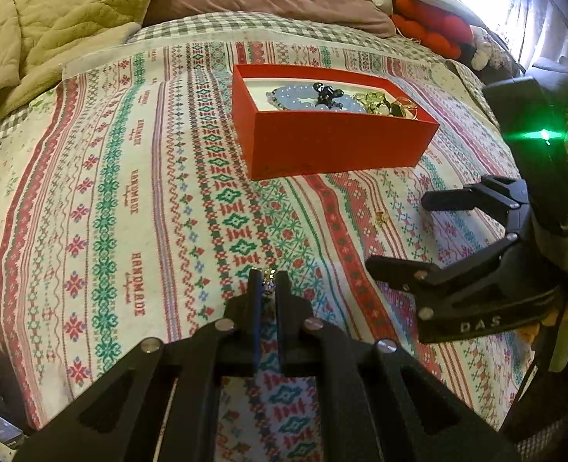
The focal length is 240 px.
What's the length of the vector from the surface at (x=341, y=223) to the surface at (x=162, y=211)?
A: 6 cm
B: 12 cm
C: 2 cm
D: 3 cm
B
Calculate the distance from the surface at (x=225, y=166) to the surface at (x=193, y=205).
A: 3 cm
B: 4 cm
B
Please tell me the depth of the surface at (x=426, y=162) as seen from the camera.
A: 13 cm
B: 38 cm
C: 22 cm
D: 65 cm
C
